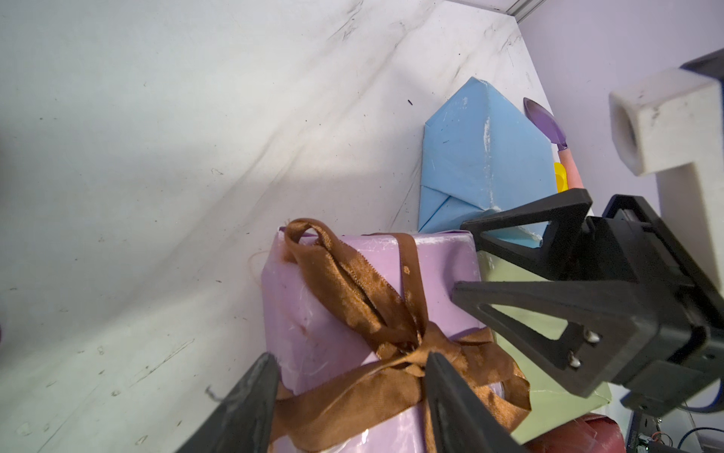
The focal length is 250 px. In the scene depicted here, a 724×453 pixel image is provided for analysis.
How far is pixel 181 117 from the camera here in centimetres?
17.3

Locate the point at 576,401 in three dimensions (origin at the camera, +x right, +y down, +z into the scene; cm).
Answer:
(19.8, 15.0, 22.8)

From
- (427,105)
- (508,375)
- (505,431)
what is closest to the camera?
(505,431)

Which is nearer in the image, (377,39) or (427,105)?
(377,39)

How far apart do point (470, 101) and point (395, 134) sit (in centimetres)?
7.8

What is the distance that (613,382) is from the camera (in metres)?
0.123

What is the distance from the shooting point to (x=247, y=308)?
17.0cm

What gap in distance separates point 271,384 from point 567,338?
0.151 m

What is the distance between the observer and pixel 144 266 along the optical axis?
0.147 m

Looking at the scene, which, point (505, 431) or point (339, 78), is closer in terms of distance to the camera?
point (505, 431)

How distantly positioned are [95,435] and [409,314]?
0.164 metres

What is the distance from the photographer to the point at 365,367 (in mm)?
112

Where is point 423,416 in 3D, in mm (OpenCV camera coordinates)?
(34, 91, 128)

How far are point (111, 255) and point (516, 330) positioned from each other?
0.233 metres

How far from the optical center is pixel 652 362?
11.2 centimetres

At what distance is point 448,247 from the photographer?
16.9 centimetres

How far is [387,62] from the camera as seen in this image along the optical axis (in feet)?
0.974
